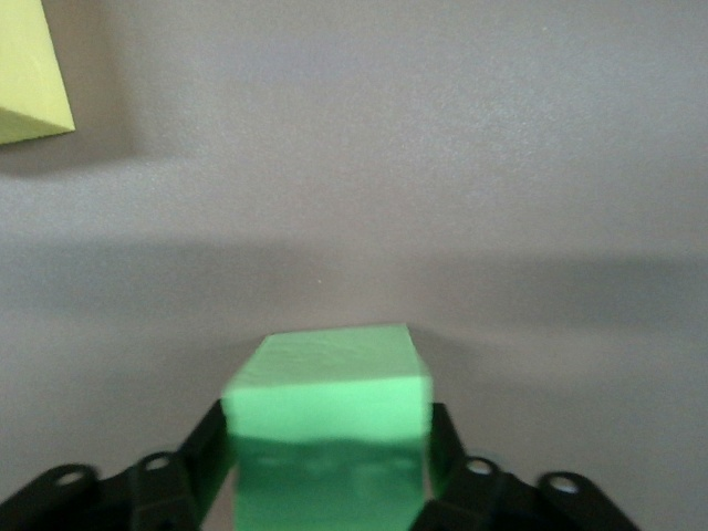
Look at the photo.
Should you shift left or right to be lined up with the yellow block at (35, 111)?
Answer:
left
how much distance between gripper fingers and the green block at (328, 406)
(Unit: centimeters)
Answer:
4.4 cm
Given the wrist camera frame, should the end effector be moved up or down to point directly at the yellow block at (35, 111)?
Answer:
up
